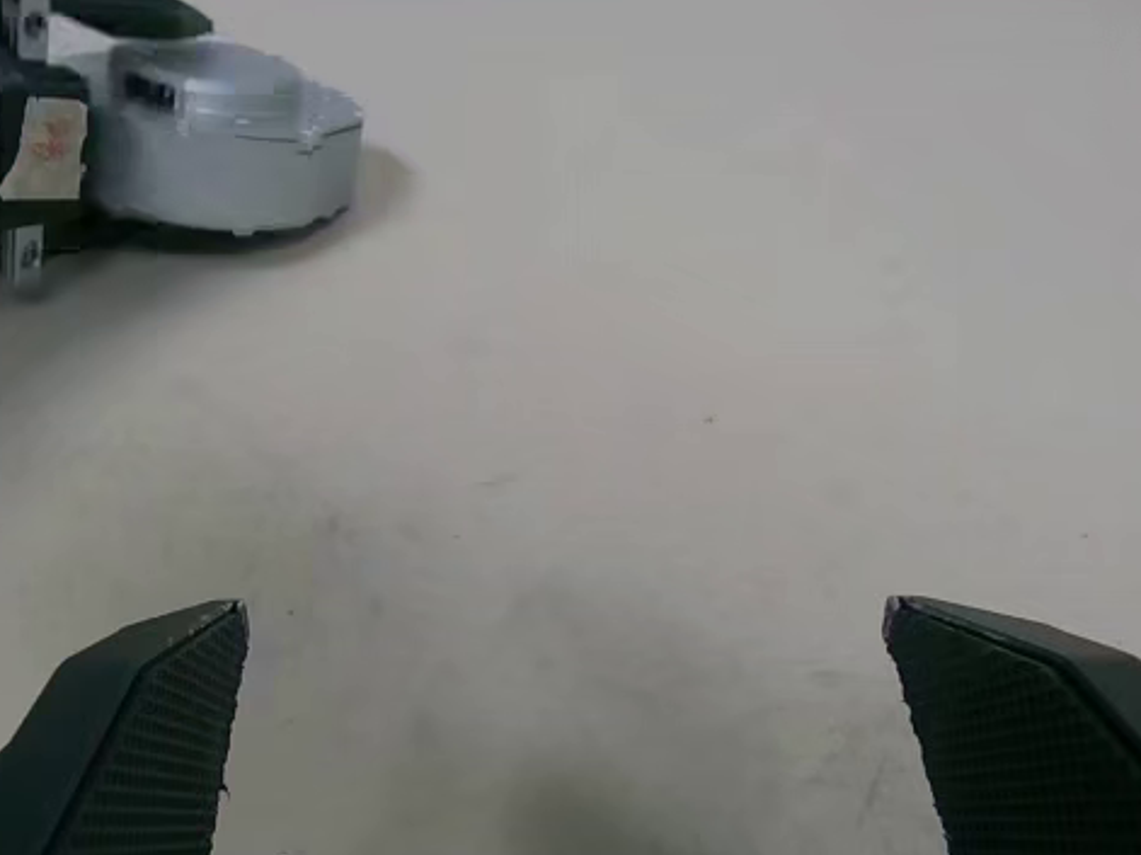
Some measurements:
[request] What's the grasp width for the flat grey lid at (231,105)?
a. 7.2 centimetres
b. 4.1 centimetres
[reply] a. 7.2 centimetres
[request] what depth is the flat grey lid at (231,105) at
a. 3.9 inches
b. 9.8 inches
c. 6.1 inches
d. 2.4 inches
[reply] b. 9.8 inches
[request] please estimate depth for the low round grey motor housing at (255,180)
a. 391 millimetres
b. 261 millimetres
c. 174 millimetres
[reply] b. 261 millimetres
